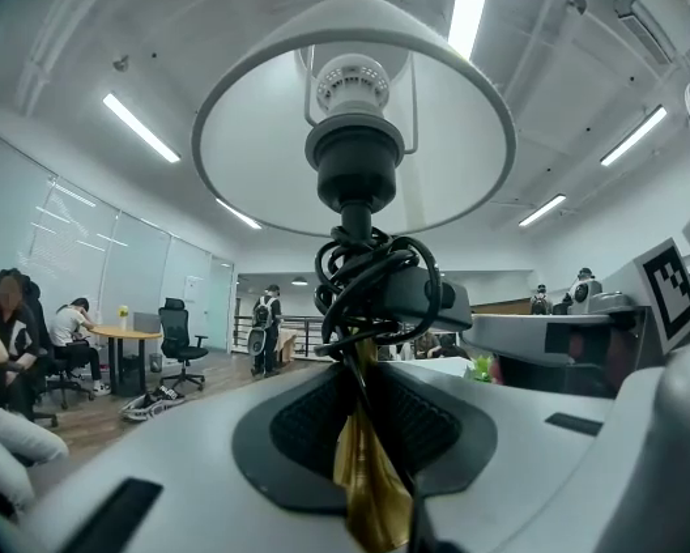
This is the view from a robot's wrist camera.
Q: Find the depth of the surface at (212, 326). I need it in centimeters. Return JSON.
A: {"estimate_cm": 401}
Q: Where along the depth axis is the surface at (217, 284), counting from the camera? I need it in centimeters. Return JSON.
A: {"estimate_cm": 417}
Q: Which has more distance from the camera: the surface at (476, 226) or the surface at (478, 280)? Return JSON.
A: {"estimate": "surface at (478, 280)"}
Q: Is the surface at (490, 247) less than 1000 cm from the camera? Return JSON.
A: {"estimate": true}
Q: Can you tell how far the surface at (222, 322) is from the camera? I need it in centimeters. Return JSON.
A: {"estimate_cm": 418}
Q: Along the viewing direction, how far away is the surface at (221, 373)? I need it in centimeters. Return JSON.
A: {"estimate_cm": 274}
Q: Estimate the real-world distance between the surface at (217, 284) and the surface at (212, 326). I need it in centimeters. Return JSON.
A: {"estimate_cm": 97}
